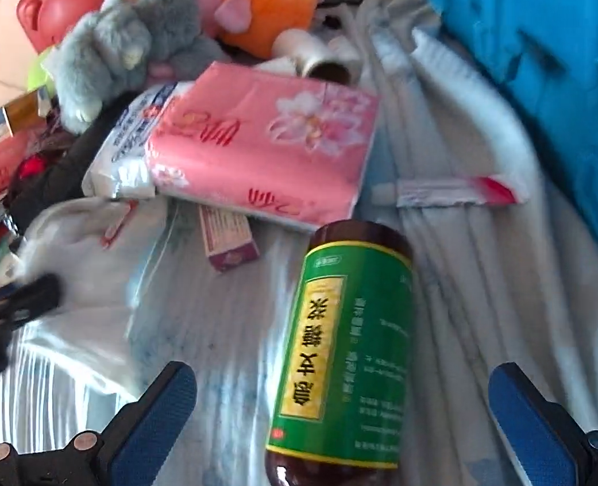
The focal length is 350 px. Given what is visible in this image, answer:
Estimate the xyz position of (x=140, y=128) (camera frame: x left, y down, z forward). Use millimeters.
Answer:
(111, -79, 220)

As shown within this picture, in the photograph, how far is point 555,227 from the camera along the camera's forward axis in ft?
0.493

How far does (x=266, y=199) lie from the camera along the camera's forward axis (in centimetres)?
17.7

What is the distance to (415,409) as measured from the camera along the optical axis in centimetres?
13.0

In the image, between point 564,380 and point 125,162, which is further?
point 125,162

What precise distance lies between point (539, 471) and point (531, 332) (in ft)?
0.288

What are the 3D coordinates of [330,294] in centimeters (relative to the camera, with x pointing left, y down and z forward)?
(-1.2, 2.0, 13.5)

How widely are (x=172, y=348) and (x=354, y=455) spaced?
0.115 meters

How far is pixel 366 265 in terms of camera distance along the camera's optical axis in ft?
0.457

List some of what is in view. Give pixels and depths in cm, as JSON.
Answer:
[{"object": "brown bottle", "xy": [350, 340], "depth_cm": 12.4}]

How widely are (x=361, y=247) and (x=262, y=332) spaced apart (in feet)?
0.222

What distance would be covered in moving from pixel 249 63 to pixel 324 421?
0.341 metres

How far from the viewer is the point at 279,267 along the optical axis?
0.629ft

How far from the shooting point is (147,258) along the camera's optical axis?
195mm

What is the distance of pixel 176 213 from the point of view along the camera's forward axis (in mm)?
222

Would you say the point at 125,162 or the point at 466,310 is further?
the point at 125,162

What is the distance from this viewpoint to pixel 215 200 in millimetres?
190

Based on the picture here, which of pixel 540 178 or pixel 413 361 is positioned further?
pixel 540 178
